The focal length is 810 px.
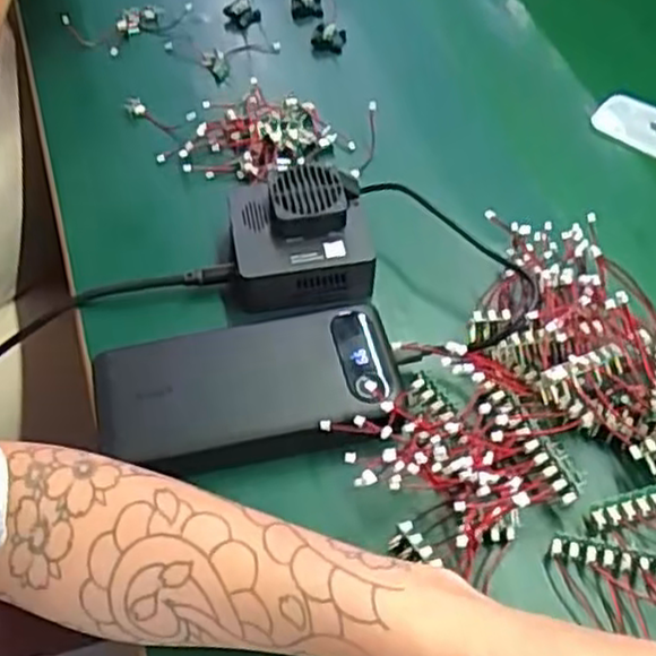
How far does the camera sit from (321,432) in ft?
1.309

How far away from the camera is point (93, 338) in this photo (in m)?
0.492

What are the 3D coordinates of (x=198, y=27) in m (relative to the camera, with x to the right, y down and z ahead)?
(-0.104, -0.234, 0.654)

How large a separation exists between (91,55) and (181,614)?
1.531ft

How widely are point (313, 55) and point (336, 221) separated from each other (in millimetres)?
222

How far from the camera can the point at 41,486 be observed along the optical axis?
33.0 cm

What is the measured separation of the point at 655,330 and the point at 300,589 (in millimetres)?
240

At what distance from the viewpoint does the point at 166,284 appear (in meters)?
0.474

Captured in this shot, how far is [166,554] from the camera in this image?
1.049ft

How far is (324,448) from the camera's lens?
409 millimetres

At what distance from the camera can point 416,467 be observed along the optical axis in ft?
1.226

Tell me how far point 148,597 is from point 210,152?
1.073 feet

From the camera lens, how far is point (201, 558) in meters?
0.320

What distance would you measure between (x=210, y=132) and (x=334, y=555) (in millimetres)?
328

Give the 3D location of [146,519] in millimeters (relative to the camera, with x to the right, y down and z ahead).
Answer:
(-76, 80, 328)

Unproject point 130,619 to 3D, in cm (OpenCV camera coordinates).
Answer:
(-8.2, 12.1, 32.3)

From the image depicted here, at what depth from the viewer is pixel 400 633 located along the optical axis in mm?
297

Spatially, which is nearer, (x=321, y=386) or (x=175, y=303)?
(x=321, y=386)
